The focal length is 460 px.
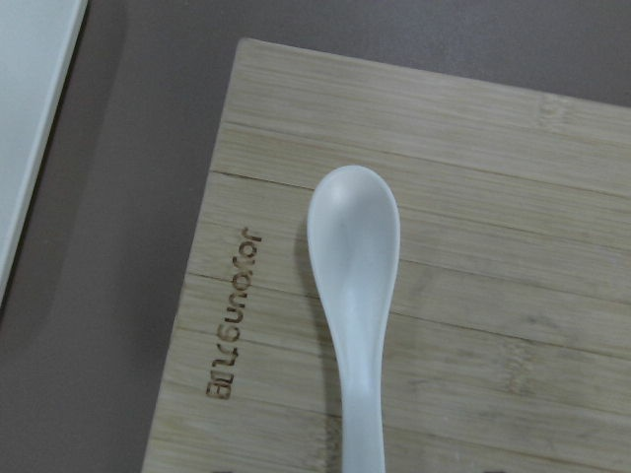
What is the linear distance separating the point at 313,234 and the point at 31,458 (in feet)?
0.504

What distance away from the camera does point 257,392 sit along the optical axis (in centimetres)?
18.8

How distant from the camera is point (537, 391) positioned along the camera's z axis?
18.7cm

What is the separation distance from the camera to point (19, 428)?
0.194 metres

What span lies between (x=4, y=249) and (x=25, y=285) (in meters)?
0.018

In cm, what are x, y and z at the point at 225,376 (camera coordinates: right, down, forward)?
(-3.8, 5.9, 18.9)

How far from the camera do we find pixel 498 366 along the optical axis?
189 millimetres

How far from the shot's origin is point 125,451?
0.193 m

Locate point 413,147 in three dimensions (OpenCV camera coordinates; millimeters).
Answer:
(42, -39, 200)

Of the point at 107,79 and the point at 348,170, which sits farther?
the point at 107,79

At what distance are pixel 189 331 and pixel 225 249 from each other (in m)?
0.037

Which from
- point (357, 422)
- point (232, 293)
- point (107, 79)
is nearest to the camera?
point (357, 422)

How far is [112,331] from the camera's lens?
7.86 inches

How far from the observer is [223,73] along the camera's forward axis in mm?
215

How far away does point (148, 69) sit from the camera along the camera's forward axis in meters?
0.215

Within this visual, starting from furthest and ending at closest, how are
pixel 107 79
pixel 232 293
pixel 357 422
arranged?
1. pixel 107 79
2. pixel 232 293
3. pixel 357 422

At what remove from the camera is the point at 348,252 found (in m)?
0.184

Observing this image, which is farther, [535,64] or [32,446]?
[535,64]

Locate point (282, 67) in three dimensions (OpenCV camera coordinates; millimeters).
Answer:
(-15, -75, 204)

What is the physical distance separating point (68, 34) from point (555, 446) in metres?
0.278

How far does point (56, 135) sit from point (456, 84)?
184mm

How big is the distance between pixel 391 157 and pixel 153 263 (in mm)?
116

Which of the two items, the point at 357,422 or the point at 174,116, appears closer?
the point at 357,422
